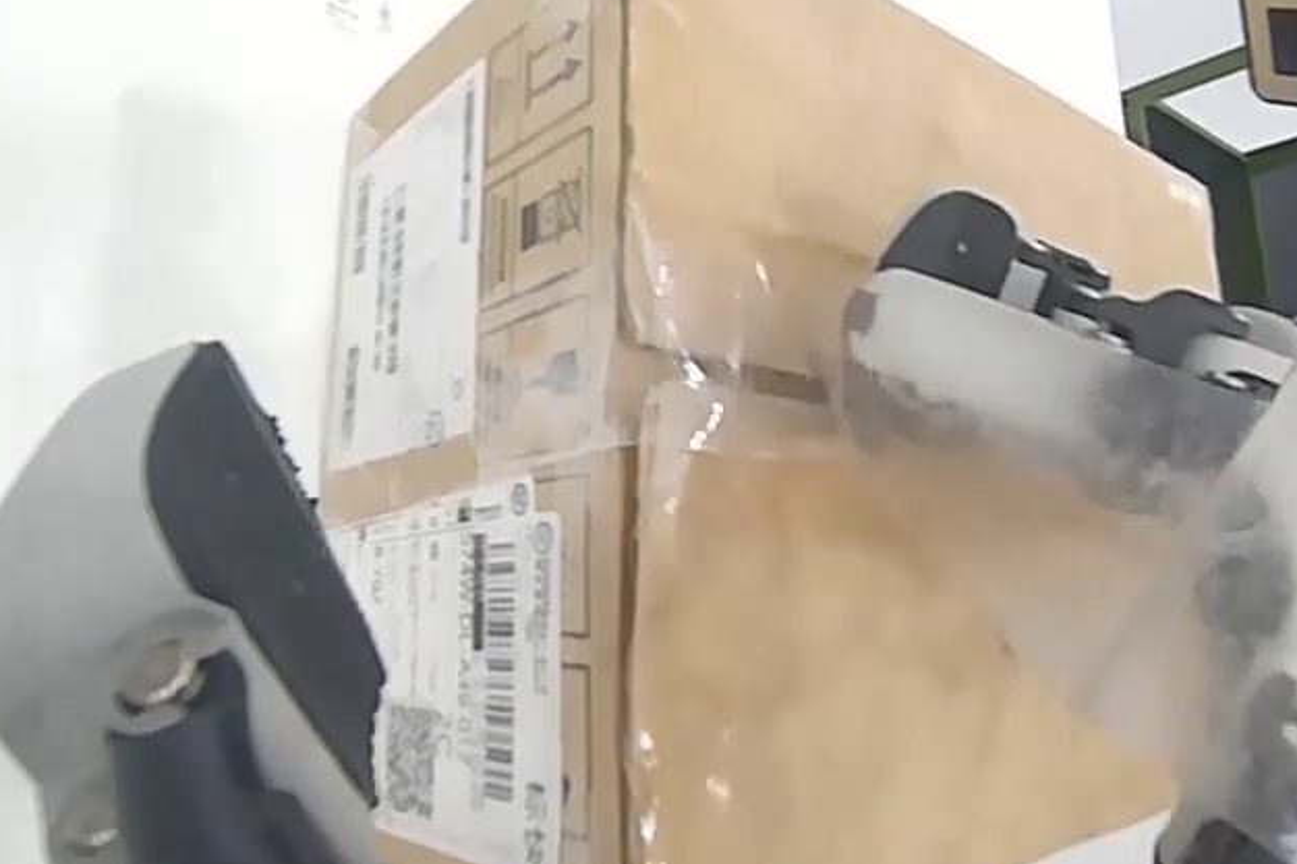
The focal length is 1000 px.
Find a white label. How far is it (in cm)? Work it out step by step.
Location: (415, 202)
Endpoints: (400, 453), (411, 121)
Size in pixels = sqrt((411 - 400)^2 + (453 - 121)^2) = 332 px
True size: about 9.9 cm
Depth = focal length * true size / size in pixels = 1000 * 9.9 / 332 = 29.8 cm
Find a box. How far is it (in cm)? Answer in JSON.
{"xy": [690, 726], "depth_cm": 19.7}
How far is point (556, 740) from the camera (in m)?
0.201
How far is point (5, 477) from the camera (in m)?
0.259
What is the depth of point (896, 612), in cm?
24.7
